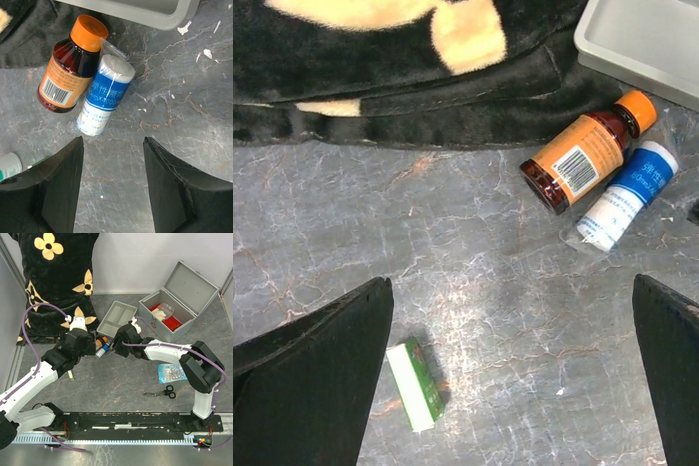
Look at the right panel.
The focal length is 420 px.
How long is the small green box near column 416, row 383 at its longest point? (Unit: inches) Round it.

~2 inches

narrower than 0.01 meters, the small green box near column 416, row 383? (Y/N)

N

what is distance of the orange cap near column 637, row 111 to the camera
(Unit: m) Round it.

~0.28 meters

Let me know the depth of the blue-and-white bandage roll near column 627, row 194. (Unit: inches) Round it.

~11 inches

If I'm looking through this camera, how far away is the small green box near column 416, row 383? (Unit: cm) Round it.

~28 centimeters

